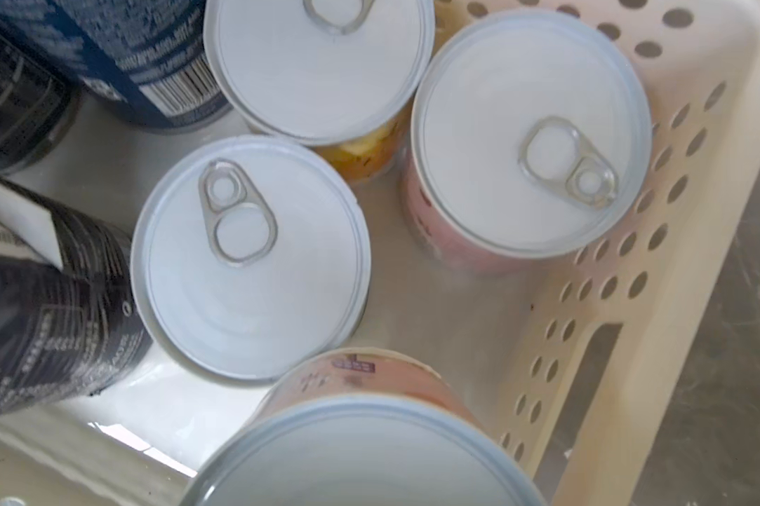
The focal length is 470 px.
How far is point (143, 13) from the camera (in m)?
0.139
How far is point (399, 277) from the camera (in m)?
0.211
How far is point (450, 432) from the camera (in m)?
0.085
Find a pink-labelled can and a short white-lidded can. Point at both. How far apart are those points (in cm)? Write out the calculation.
Pink-labelled can: pixel (524, 169), depth: about 15.2 cm
Short white-lidded can: pixel (252, 250), depth: about 15.4 cm
Offset across the image: about 9.1 cm
Depth offset = 15.4 - 15.2 = 0.2 cm
Distance = sqrt(offset across the image^2 + depth offset^2) = sqrt(9.1^2 + 0.2^2) = 9.1 cm
